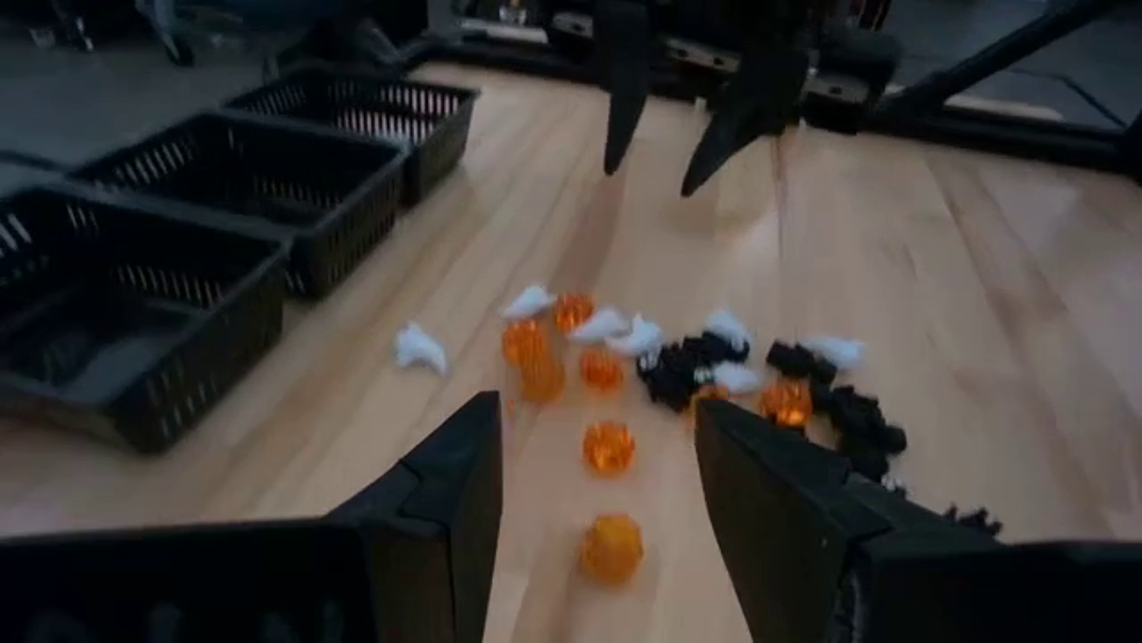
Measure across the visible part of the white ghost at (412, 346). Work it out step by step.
Actual size ~ 2.5 cm
Edges: (395, 343), (444, 352)
Size in the image = sqrt((444 - 395)**2 + (352 - 343)**2) = 50 px
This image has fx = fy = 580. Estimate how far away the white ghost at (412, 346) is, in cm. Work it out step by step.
Depth = focal length * actual size / size in the image = 580 * 2.5 / 50 = 29.0 cm
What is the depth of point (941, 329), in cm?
33.6
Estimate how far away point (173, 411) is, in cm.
23.0
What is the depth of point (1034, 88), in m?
3.231
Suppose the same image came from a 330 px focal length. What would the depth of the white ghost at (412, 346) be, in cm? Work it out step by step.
Depth = focal length * actual size / size in the image = 330 * 2.5 / 50 = 16.5 cm
